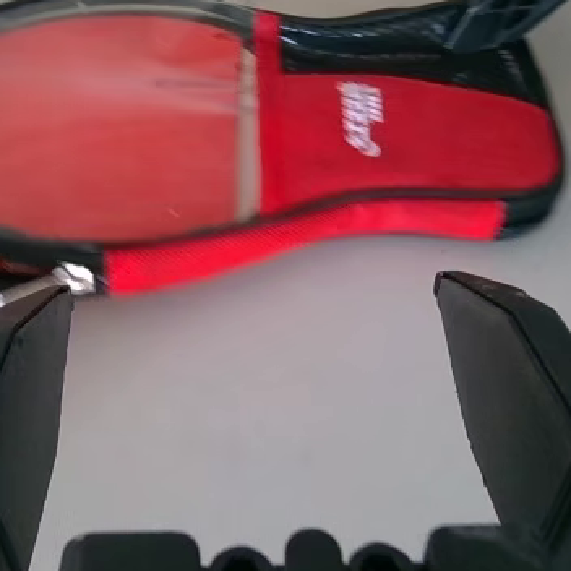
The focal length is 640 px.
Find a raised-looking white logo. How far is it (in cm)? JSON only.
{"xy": [362, 117], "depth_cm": 26.3}
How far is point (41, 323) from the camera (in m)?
0.106
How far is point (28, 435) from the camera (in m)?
0.096
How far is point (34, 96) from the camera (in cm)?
28.7
